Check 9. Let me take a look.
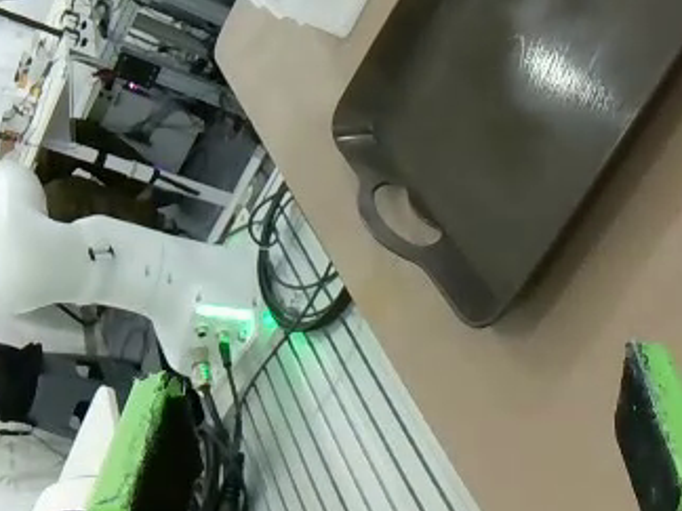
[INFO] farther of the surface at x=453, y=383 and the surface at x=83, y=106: the surface at x=83, y=106
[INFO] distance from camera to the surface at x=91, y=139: 3051 mm
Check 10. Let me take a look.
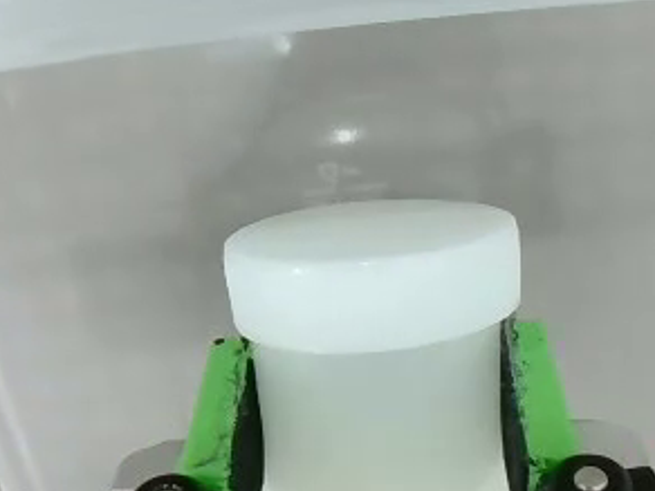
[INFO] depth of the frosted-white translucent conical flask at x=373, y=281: 123 mm
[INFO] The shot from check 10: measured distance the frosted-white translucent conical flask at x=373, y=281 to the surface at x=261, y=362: 27 mm
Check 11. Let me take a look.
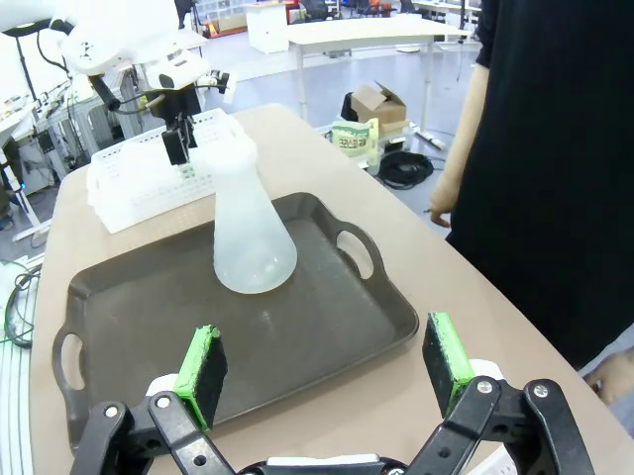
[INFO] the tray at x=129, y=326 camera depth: 397 mm
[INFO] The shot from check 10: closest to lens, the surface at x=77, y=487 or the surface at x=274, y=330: the surface at x=274, y=330
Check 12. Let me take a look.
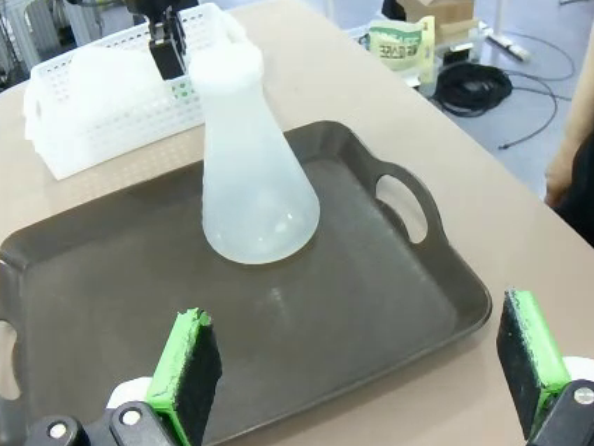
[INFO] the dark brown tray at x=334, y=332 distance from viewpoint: 379 mm
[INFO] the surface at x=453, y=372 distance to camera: 343 mm
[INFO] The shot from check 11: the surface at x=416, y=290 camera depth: 419 mm
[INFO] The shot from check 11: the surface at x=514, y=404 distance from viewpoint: 82 mm
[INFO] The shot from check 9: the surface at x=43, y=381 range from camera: 3023 mm
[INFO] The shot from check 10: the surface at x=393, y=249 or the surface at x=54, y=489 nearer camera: the surface at x=393, y=249
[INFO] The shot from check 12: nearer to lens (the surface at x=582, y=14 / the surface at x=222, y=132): the surface at x=222, y=132
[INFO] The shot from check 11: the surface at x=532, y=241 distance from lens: 400 mm
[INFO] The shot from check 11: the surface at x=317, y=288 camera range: 428 mm
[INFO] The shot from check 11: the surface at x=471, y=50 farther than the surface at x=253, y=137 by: 3934 mm
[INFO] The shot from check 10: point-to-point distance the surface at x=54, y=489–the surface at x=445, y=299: 134 mm
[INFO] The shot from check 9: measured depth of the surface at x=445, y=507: 654 mm
